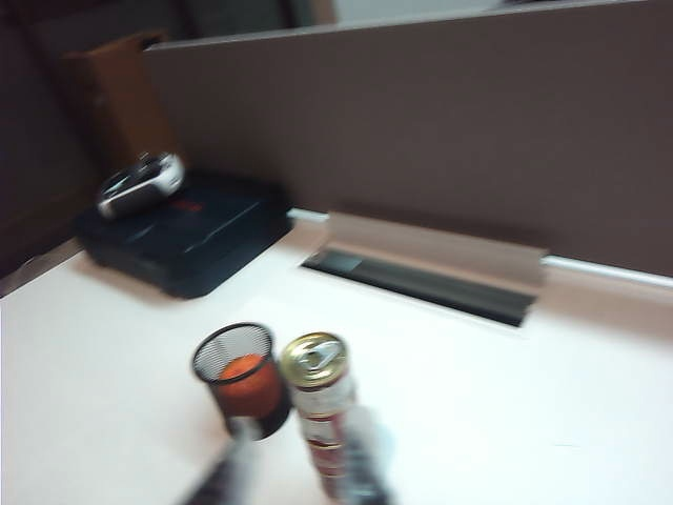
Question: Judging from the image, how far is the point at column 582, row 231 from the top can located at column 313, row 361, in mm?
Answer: About 425 mm, straight-line.

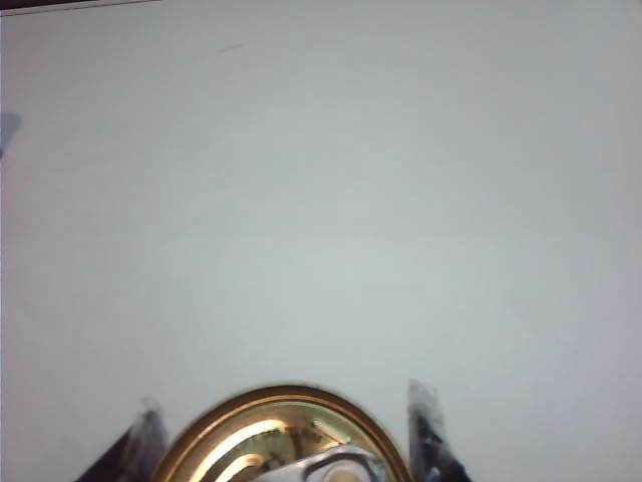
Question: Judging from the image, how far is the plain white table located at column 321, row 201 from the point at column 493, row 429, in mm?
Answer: About 131 mm, straight-line.

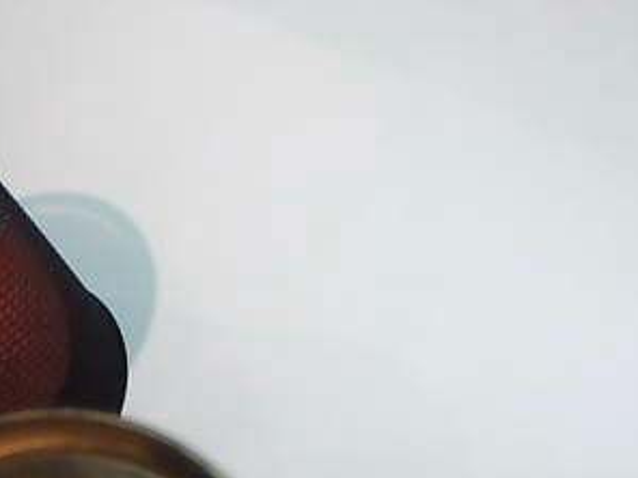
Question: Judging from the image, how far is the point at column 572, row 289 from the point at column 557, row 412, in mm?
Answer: About 37 mm, straight-line.

